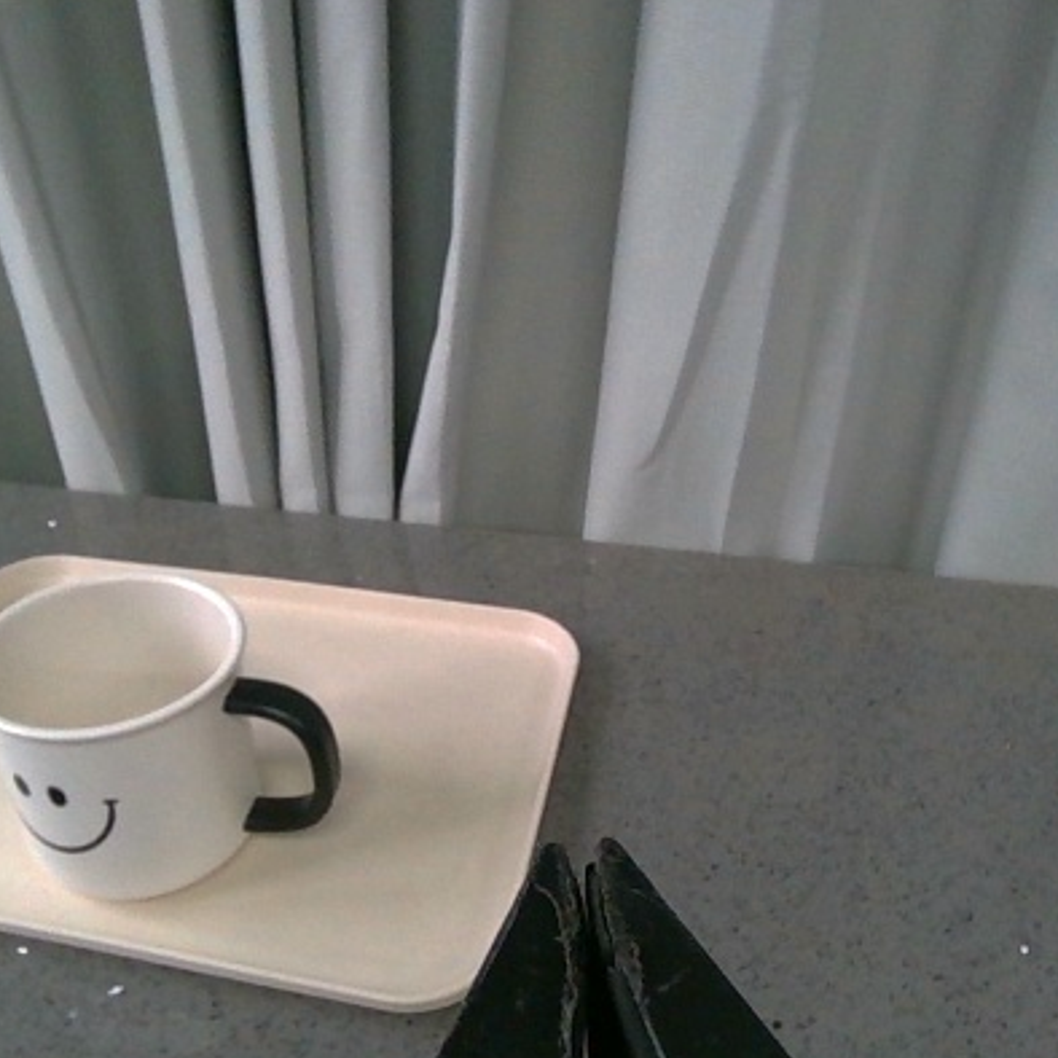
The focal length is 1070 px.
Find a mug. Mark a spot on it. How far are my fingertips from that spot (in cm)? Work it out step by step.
Where the fingertips would meet: pixel (578, 873), depth ~ 10.0 cm
Mug: pixel (127, 729), depth ~ 33.3 cm
Ahead = object depth - fingertip depth = 33.3 - 10.0 = 23.3 cm
Right of the fingertips ~ -12.3 cm
Down from the fingertips ~ 0.8 cm
Distance = sqrt(ahead**2 + right**2 + down**2) = sqrt(23.3**2 + (-12.3)**2 + 0.8**2) = 26.4 cm
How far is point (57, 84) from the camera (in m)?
0.53
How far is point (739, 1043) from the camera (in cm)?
7.2
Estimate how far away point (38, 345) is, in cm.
59.8
